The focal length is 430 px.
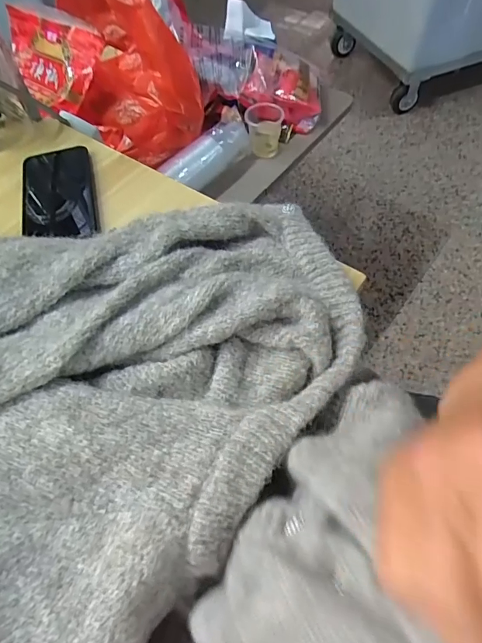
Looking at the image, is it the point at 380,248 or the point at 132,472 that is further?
the point at 380,248

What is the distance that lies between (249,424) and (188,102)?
1.983 feet

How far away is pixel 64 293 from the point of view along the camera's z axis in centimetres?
37.4

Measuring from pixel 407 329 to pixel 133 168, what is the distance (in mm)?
896

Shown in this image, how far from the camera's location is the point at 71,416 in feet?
1.058

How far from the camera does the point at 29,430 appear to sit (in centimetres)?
32.0

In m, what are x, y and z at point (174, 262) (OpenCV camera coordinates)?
(-0.060, -0.053, 0.388)

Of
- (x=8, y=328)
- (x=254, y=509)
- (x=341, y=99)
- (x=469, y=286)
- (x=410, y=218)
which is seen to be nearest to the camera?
(x=254, y=509)

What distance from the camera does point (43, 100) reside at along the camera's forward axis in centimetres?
68.0

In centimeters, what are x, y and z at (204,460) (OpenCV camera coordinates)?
(-2.5, 9.5, 30.3)

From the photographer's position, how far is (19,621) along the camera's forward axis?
290 mm

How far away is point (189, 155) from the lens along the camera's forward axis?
2.248 ft

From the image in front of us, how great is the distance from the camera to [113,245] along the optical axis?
1.280 ft

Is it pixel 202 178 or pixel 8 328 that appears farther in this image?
pixel 202 178

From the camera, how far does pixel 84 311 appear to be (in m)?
0.370

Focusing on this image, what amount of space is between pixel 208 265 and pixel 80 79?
457 mm

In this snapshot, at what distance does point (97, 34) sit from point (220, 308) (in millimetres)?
528

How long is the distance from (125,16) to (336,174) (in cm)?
97.5

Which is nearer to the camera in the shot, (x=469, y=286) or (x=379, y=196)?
(x=469, y=286)

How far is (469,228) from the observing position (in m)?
1.307

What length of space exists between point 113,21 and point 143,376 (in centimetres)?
64.3

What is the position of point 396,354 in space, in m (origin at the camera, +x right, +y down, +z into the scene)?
(0.408, 0.086, 1.124)

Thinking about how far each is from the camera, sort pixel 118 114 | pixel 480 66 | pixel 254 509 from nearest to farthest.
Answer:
pixel 254 509 < pixel 118 114 < pixel 480 66
